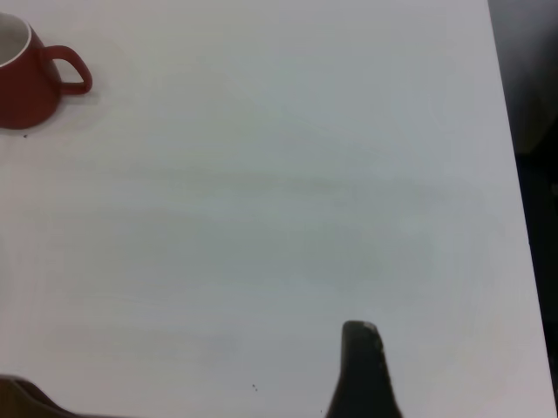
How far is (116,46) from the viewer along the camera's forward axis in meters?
0.625

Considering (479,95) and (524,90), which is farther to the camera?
(524,90)

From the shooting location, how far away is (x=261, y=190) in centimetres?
53.9

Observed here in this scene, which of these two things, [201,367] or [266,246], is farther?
[266,246]

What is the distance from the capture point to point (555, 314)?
64.3 cm

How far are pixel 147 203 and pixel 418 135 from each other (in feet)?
0.967

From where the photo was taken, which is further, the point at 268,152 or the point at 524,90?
the point at 524,90

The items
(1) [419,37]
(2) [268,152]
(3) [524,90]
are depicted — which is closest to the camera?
(2) [268,152]

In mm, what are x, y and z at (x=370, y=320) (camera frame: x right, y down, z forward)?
(87, 96, 479)

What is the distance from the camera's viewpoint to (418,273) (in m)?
0.500

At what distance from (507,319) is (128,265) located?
1.148 feet

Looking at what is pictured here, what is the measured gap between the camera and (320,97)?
59.5 cm

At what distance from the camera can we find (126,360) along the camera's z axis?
1.504 feet

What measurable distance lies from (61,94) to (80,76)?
0.036 meters

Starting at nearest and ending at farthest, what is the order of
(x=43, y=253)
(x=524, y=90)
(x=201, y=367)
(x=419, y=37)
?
(x=201, y=367) → (x=43, y=253) → (x=419, y=37) → (x=524, y=90)

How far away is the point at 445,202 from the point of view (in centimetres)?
53.6

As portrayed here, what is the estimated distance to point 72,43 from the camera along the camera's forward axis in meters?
0.626

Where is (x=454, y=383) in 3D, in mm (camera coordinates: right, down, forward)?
(153, 145, 454)

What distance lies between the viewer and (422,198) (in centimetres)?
53.8

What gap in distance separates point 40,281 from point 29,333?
0.048m

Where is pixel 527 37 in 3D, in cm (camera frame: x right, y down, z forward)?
(39.4, -27.6, 83.3)

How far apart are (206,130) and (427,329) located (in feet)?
0.990

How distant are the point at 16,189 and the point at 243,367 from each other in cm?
29.0
